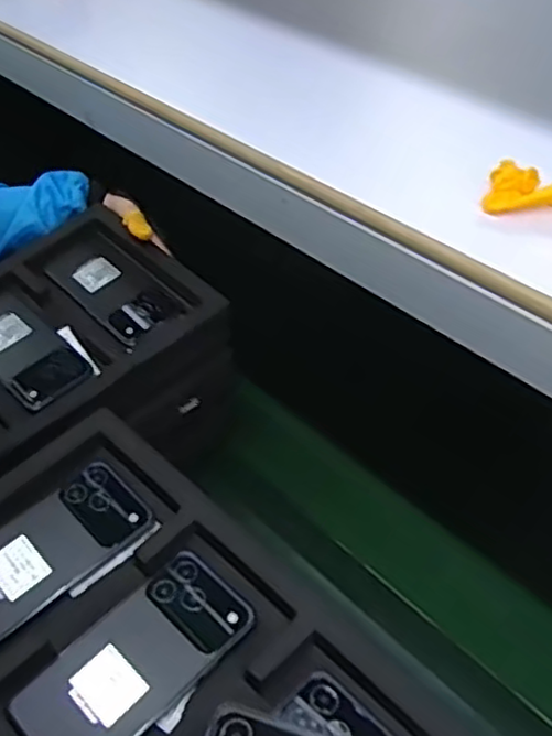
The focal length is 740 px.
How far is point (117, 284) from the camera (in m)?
0.768
